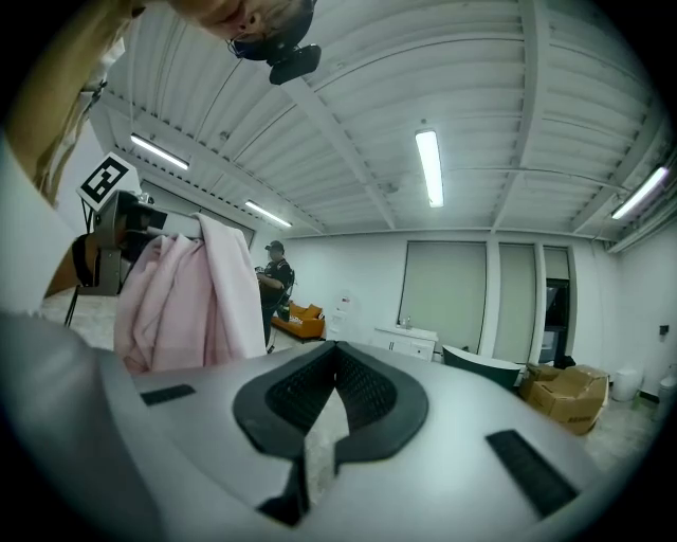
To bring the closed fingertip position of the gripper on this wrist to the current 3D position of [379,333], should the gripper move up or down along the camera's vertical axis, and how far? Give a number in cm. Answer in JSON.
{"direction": "down", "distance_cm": 106.8}

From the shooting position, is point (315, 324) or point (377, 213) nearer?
point (377, 213)

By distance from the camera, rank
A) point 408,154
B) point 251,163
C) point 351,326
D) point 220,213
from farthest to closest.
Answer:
point 220,213 → point 351,326 → point 251,163 → point 408,154

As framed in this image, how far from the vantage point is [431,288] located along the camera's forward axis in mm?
2714

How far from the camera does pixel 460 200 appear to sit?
198.7cm

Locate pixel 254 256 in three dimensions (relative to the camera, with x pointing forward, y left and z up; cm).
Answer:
(448.1, 252.6, 26.4)

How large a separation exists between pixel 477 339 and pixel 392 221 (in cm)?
262.0

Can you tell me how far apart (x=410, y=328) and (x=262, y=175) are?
12.243 feet

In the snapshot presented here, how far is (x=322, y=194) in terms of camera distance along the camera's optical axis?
2.726 m

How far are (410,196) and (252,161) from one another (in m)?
2.556

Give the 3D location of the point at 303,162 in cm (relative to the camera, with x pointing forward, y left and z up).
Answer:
(201.1, 49.8, 146.6)

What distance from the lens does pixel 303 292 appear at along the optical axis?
4234 millimetres

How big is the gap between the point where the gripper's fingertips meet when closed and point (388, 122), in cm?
191.8

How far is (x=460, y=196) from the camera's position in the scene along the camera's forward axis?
1904 mm

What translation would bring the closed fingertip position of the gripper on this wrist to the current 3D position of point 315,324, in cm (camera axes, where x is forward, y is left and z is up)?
(329.8, 49.1, -126.3)

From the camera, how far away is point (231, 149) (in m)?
1.812

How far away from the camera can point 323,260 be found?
4152 mm

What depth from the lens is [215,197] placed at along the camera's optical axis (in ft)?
11.161

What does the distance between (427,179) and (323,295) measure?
126.82 inches

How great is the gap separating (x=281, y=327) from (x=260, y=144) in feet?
11.688

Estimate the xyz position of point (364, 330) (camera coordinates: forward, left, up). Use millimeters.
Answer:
(3094, -538, -1338)

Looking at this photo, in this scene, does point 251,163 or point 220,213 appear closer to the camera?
point 251,163

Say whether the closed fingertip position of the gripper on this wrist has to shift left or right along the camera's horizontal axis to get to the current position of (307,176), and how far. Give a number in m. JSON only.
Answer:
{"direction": "left", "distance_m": 0.480}

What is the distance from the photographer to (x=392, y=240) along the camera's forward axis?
3288mm

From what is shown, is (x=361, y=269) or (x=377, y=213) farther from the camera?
(x=361, y=269)

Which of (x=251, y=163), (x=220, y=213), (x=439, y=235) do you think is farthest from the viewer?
(x=220, y=213)

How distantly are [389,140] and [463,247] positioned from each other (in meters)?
2.362
